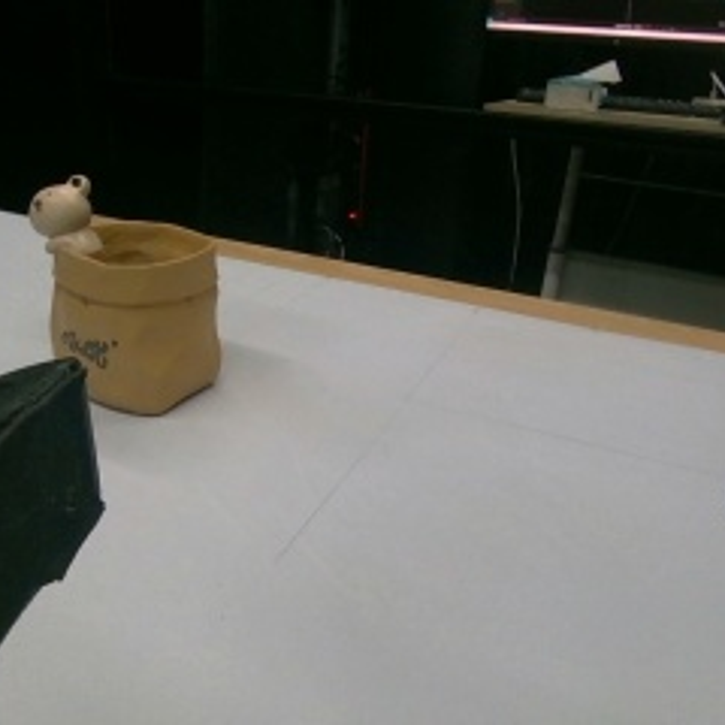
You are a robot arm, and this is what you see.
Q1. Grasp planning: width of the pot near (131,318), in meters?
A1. 0.077 m.

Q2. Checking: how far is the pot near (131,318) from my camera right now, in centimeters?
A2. 29.7 cm.

